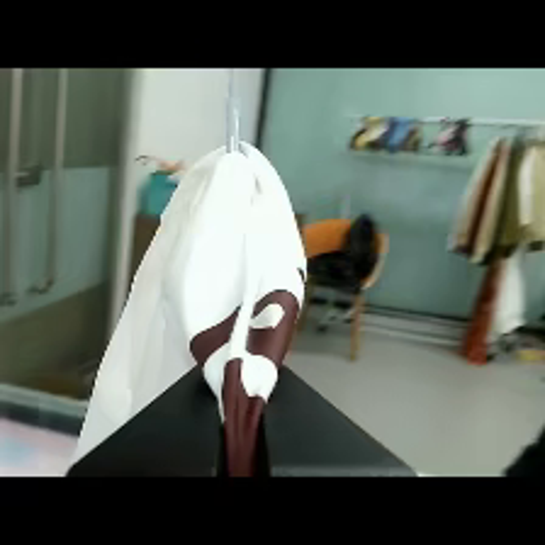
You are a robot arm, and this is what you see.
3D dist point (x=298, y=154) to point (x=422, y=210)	3 ft.
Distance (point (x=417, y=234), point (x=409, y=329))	2 ft.
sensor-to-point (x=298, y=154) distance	11 ft.
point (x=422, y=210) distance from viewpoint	11 ft.
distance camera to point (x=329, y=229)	10 ft.
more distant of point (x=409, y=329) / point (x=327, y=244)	Point (x=409, y=329).
